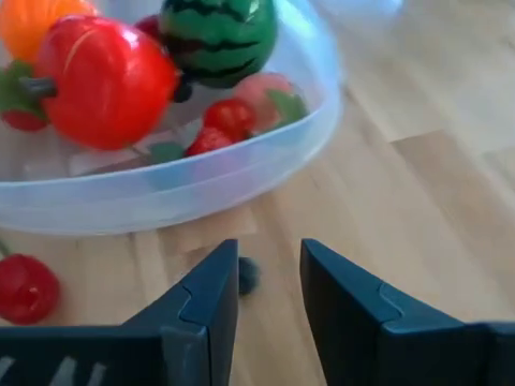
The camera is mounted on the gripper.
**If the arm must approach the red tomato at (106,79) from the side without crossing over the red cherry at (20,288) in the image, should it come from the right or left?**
right

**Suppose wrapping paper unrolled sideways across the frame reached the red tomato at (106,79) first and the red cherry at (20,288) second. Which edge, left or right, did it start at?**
right

